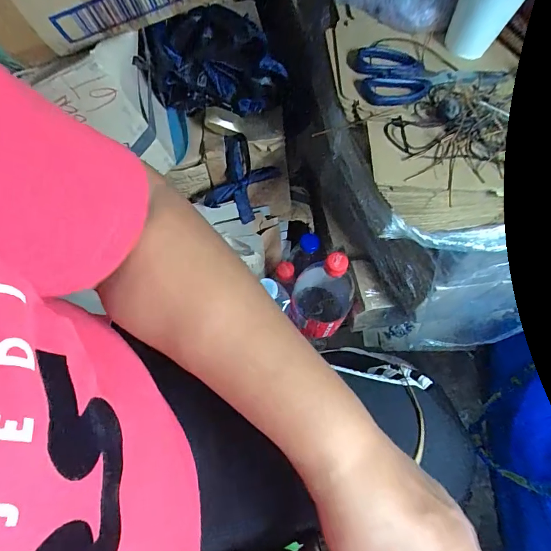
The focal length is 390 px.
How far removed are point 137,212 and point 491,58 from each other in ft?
1.587

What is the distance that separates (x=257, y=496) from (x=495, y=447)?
1.416 ft

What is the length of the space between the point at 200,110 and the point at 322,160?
19.6 centimetres

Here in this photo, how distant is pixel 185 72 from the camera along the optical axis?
0.477 metres

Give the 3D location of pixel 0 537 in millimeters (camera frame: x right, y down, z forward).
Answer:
(-79, 76, 114)

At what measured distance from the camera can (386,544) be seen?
0.649 ft

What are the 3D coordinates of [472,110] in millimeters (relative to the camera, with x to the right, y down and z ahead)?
(207, -173, 413)

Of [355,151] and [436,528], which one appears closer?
[436,528]

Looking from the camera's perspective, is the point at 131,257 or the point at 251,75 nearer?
the point at 131,257

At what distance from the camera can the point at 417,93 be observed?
0.428m

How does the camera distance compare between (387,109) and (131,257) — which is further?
(387,109)

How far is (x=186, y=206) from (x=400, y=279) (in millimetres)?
419

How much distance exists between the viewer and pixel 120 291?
0.778 feet

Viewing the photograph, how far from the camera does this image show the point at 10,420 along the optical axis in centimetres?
12.5

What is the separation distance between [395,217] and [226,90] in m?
0.285

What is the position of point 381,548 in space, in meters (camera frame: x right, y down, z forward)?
(0.054, 0.138, 0.199)

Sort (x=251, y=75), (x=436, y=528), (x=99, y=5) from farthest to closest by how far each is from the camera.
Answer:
(x=251, y=75), (x=99, y=5), (x=436, y=528)

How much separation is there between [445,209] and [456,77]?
16.4 centimetres

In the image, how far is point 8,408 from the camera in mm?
126

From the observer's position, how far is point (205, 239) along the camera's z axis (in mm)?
250

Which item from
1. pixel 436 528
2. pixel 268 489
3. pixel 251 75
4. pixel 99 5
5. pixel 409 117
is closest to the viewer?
pixel 436 528

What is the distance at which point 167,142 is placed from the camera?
0.519 m

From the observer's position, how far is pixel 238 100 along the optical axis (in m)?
0.526
